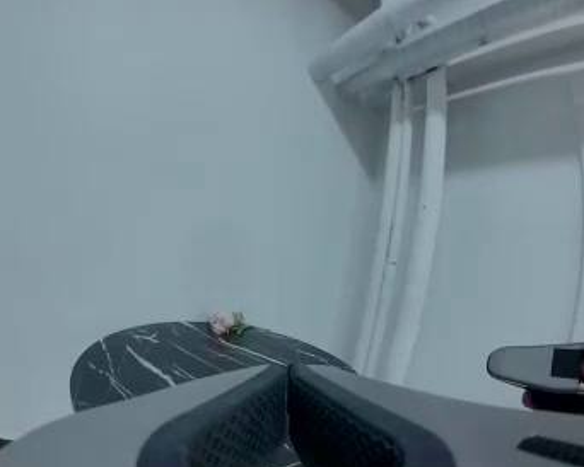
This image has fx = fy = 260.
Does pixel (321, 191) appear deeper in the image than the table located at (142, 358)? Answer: Yes
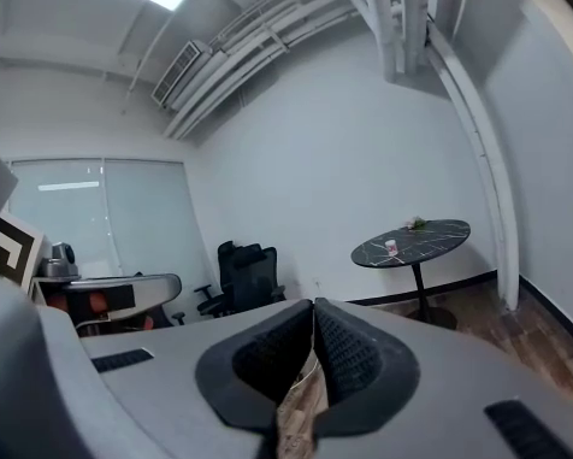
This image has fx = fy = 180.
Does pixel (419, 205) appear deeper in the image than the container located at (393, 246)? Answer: Yes
